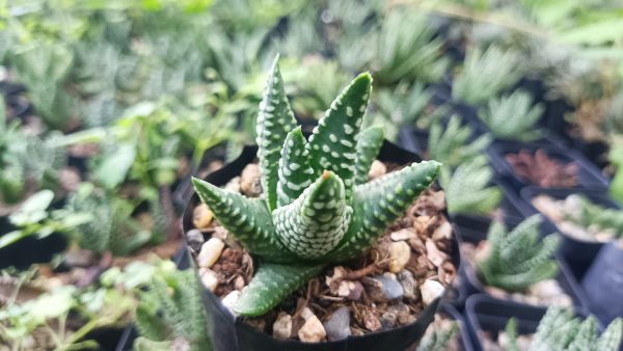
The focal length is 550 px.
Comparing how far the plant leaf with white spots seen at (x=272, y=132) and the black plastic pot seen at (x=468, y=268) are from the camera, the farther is the black plastic pot.
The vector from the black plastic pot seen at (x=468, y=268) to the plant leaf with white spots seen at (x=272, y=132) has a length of sixteen centimetres.
